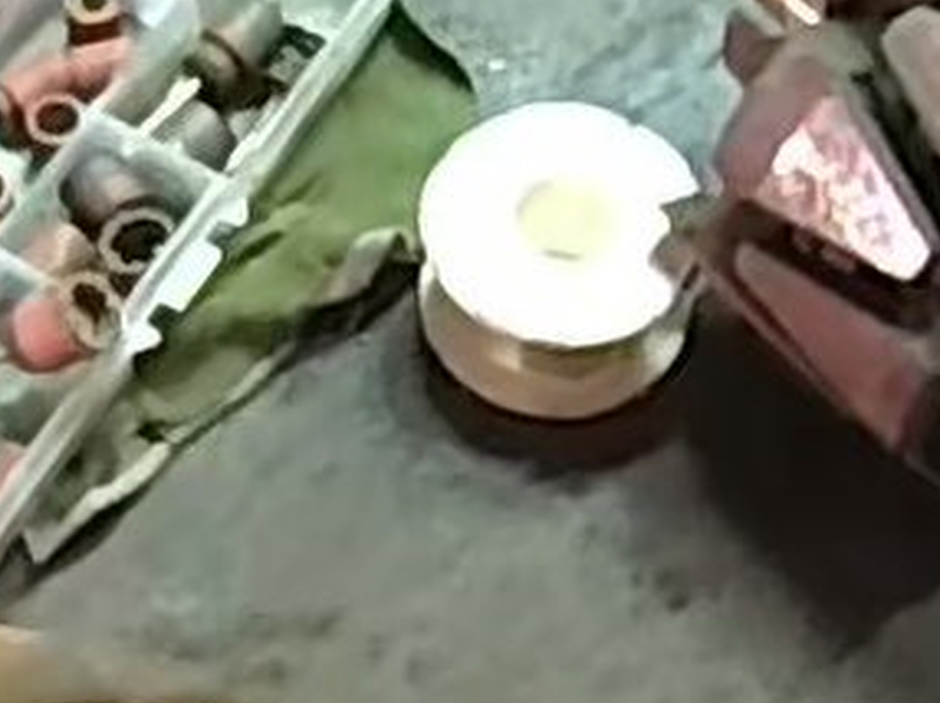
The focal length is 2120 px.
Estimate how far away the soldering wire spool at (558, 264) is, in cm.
41.4
